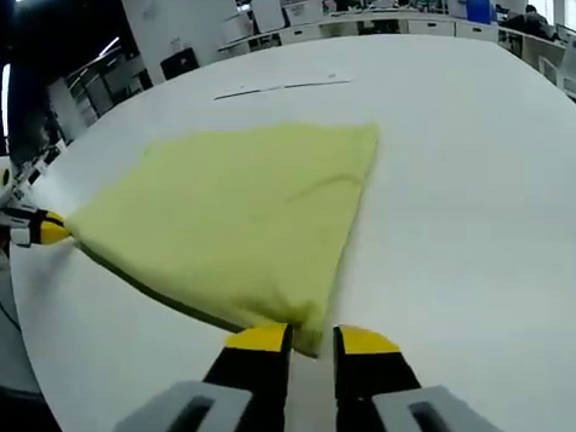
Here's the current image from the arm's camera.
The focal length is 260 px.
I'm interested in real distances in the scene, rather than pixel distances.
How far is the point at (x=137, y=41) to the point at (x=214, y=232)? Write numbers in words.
one hundred thirty-five inches
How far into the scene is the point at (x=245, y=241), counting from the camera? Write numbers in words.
six inches
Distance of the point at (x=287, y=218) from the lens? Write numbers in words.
seven inches
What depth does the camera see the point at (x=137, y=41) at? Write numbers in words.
eighty-six inches
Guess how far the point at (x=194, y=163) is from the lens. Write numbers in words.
eleven inches
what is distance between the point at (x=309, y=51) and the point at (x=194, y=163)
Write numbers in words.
twenty-four inches
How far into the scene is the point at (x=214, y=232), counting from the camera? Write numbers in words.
seven inches
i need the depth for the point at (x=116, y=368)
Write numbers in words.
five inches
